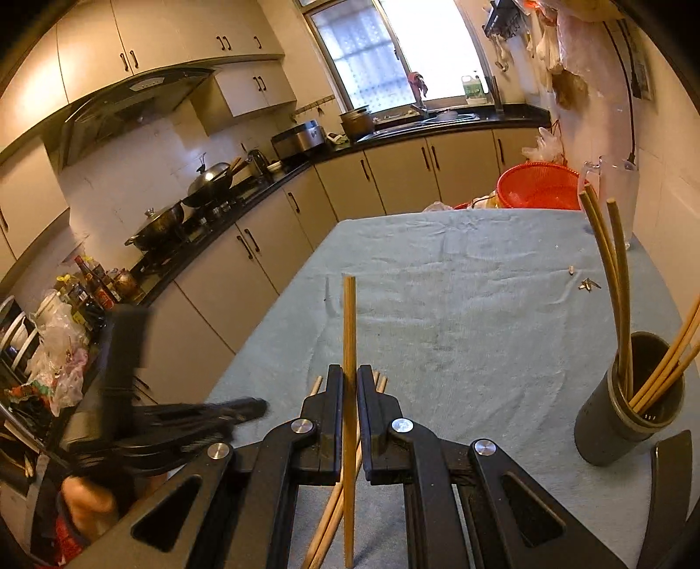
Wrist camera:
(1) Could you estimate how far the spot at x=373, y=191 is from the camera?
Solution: 1.541 m
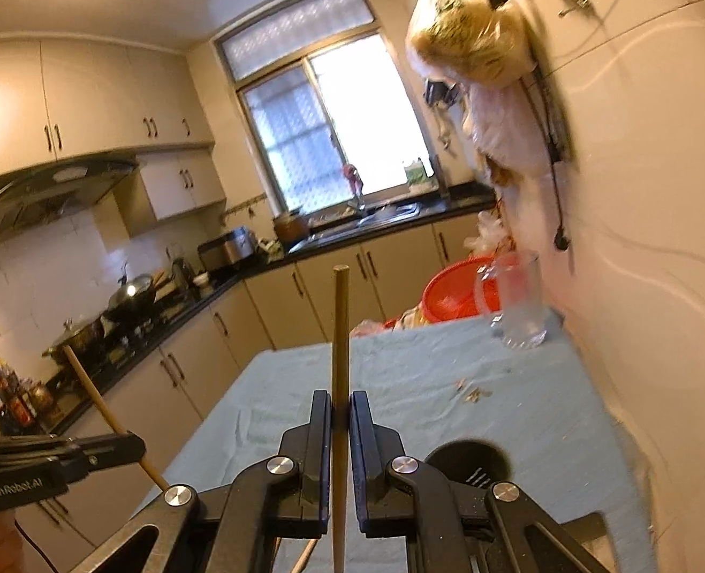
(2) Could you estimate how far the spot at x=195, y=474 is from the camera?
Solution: 0.437 m
